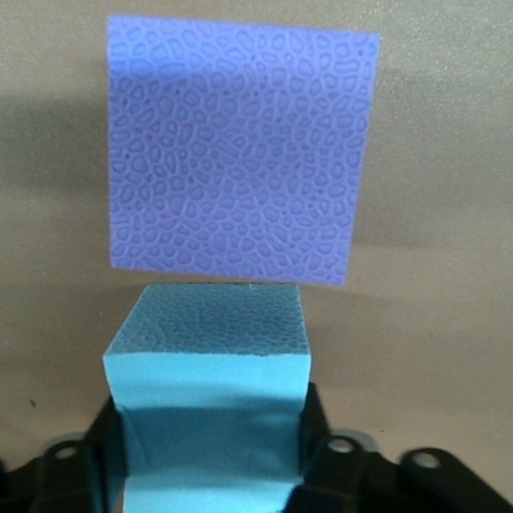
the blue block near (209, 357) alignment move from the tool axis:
Left: 0.000 meters, then up: 0.032 meters
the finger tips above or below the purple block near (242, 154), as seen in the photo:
Below
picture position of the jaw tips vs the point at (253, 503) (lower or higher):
Higher
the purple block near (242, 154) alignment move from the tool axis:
Right: 0.009 meters, then up: 0.091 meters
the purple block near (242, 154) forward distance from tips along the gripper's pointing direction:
0.008 meters
